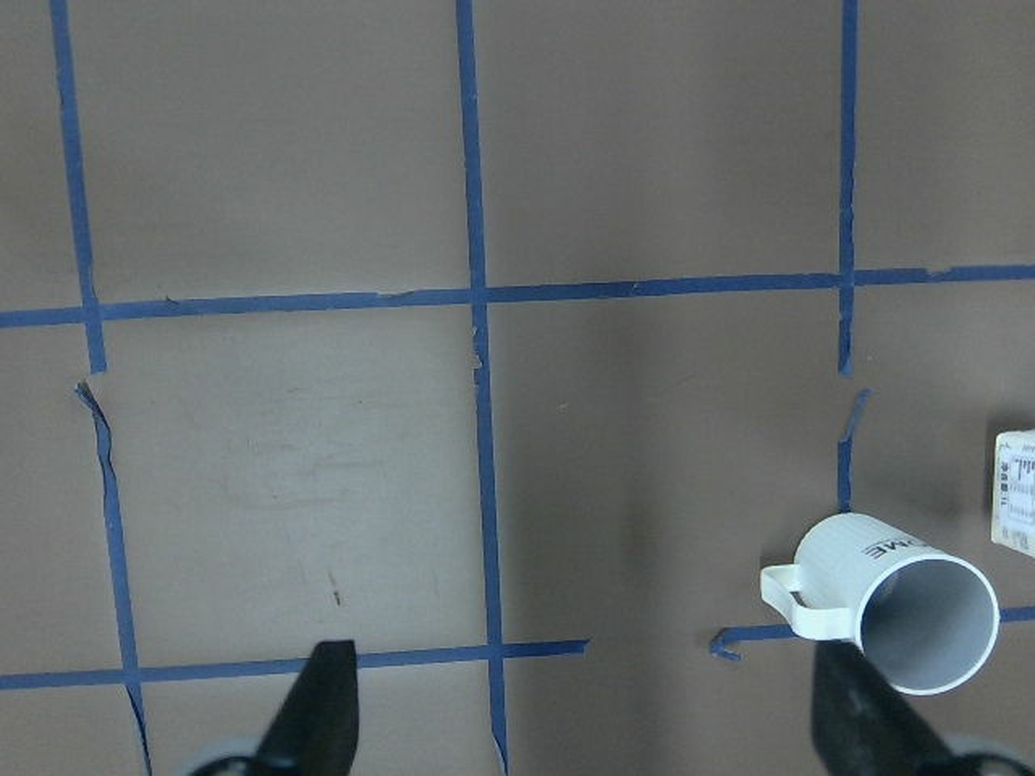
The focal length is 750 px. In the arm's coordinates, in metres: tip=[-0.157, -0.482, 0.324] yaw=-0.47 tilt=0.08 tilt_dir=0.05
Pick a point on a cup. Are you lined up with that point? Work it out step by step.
Cup: pixel (917, 594)
Spot straight below the gripper: (512, 441)
Offset right in the image ≈ 0.252 m
Offset up in the image ≈ -0.099 m
Image right, in the arm's axes = (cos(yaw), sin(yaw)) = (cos(-0.47), sin(-0.47)) = (0.892, -0.453)
Image up, in the arm's axes = (-sin(yaw), cos(yaw)) = (0.453, 0.892)
Move = offset right · image right + offset up · image up = 0.252 · (0.892, -0.453) + (-0.099) · (0.453, 0.892) = (0.180, -0.202) m
New position = tip + move = (-0.157, -0.482) + (0.180, -0.202) = (0.023, -0.684) m
Distance to move = √(0.180² + (-0.202)²) = 0.271 m
Lined up (within 0.02 m)? 0.271 ≥ 0.02, so no
